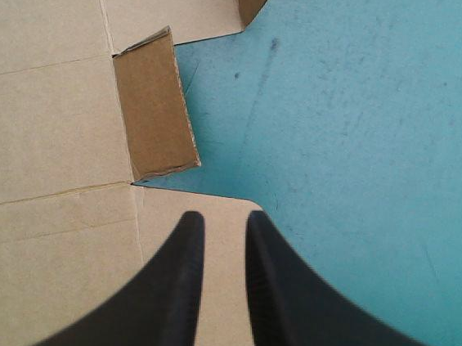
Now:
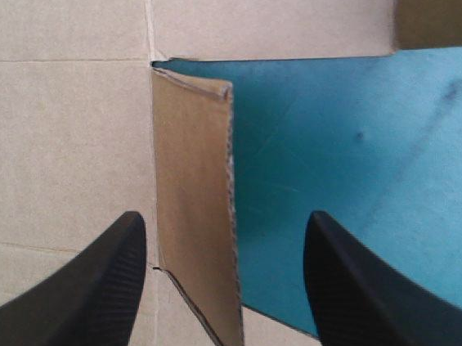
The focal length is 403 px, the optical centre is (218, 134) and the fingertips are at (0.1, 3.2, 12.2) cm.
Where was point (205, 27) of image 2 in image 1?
[142, 31]
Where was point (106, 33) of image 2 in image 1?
[81, 43]
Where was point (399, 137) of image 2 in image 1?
[255, 72]
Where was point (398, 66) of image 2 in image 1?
[246, 36]
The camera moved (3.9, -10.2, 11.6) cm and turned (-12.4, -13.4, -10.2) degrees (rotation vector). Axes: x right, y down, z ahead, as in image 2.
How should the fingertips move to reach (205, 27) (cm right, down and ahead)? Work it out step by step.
In image 1: (142, 31)
Lens distortion: small
With the camera's turn undone = (142, 31) rotated by (12.4, 13.4, 10.2) degrees = (264, -72)
Parallax in y = -72 - 27 = -99 px
Pixels from centre = -72 - 134 = -206 px
Depth = (focal length × move down - pixels from centre × move ahead) / parallax = (403 × (-10.2) - (-206) × 11.6) / (-99) = (-4110.6 - (-2389.6)) / (-99) = -1721 / (-99) = 17.4 cm
Right of the camera = (x - centre x) × depth / focal length = (205 - 218) × 17.4 / 403 = -0.6 cm
Down from the camera = (y - centre y) × depth / focal length = (27 - 134) × 17.4 / 403 = -4.6 cm
From the fingertips = (right, down, depth) - fingertips = (-0.6, -4.6, 17.4) - (0.1, 3.2, 12.2) = (-0.7, -7.8, 5.2) cm
Between the fingers? no
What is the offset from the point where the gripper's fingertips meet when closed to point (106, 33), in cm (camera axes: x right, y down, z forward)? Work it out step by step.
In image 1: (81, 43)
Lens distortion: small
With the camera's turn undone = (81, 43) rotated by (12.4, 13.4, 10.2) degrees = (200, -64)
Parallax in y = -64 - 33 = -97 px
Pixels from centre = -64 - 134 = -198 px
Depth = (focal length × move down - pixels from centre × move ahead) / parallax = (403 × (-10.2) - (-198) × 11.6) / (-97) = (-4110.6 - (-2296.8)) / (-97) = -1813.8 / (-97) = 18.7 cm
Right of the camera = (x - centre x) × depth / focal length = (106 - 218) × 18.7 / 403 = -5.2 cm
Down from the camera = (y - centre y) × depth / focal length = (33 - 134) × 18.7 / 403 = -4.7 cm
From the fingertips = (right, down, depth) - fingertips = (-5.2, -4.7, 18.7) - (0.1, 3.2, 12.2) = (-5.3, -7.9, 6.5) cm
Between the fingers? no
